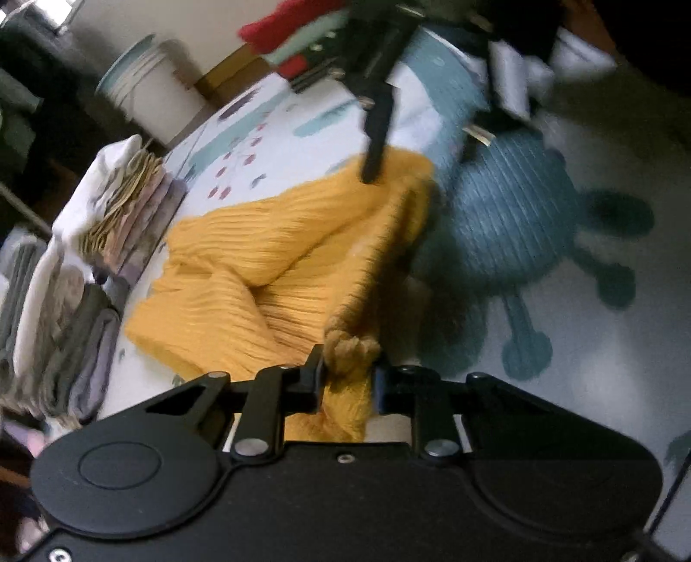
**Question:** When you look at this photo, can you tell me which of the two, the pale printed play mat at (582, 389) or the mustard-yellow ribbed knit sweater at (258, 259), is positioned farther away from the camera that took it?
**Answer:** the mustard-yellow ribbed knit sweater

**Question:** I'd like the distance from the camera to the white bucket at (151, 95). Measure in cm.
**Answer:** 100.7 centimetres

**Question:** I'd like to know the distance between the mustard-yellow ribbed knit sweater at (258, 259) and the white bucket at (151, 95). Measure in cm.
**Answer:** 131.7 centimetres

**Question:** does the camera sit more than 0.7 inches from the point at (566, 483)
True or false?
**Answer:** true

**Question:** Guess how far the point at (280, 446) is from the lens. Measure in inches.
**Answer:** 2.4 inches

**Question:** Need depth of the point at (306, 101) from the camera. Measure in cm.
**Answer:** 48.0 centimetres

